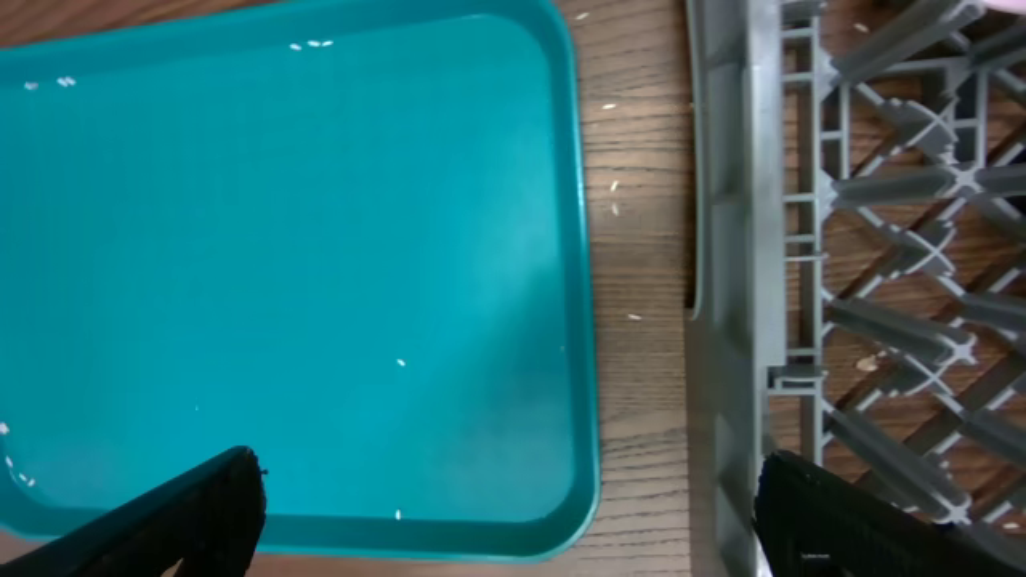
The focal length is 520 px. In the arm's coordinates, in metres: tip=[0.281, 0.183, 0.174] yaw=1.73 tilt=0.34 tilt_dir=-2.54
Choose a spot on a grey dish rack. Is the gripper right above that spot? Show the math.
Grey dish rack: pixel (746, 367)
Where the gripper would land: (562, 312)
Gap right in the image ≈ 0.066 m
Gap up in the image ≈ 0.000 m
Image right, in the arm's axes = (cos(yaw), sin(yaw)) = (cos(1.73), sin(1.73)) = (-0.159, 0.987)
Image up, in the arm's axes = (-sin(yaw), cos(yaw)) = (-0.987, -0.159)
Move = gap right × image right + gap up × image up = 0.066 × (-0.159, 0.987) + 0.000 × (-0.987, -0.159) = (-0.010, 0.065) m
Target = tip + move = (0.281, 0.183) + (-0.010, 0.065) = (0.271, 0.248) m
Length of the move = √((-0.010)² + 0.065²) = 0.066 m
Lined up (within 0.02 m)? 0.066 ≥ 0.02, so no
